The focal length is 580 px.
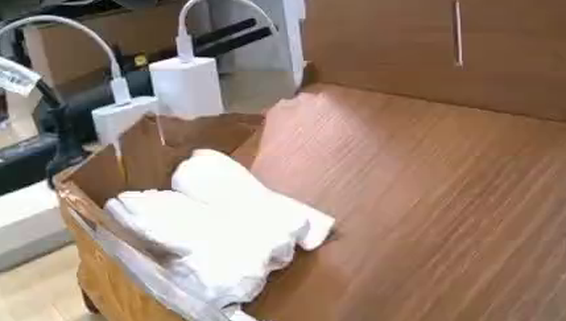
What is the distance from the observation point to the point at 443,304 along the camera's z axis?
0.186m

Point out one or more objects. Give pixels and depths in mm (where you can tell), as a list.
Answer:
- white wad (220, 219): 229 mm
- box (504, 180)

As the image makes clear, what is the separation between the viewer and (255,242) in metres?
0.214

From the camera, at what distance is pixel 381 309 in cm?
19.2

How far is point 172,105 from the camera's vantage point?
0.368 meters

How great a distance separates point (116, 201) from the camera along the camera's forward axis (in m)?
0.243

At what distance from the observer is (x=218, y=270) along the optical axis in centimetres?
20.3
